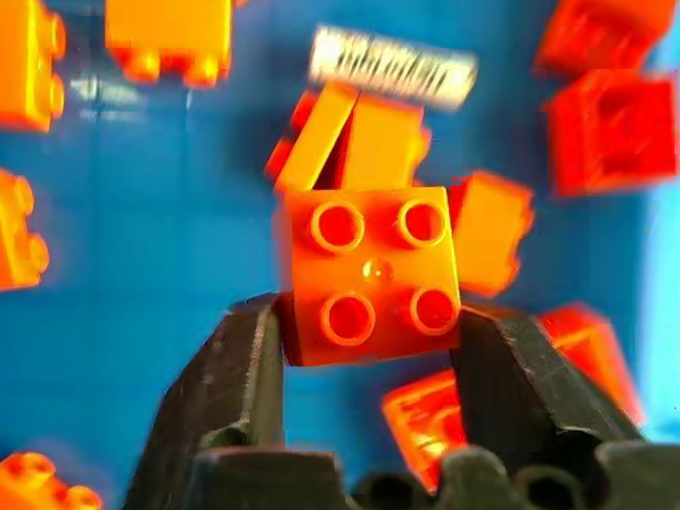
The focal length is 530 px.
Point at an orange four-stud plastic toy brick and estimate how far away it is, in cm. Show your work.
Location: (375, 262)
Endpoints: (369, 191), (378, 359)
Apparent span = √((378 - 369)² + (359 - 191)²) = 168 px
Real span ≈ 3.3 cm
Distance from the camera = focal length × real span / apparent span = 530 × 3.3 / 168 = 10.4 cm
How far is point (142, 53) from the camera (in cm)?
14.0
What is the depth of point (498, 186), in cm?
15.0
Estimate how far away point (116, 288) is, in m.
0.16
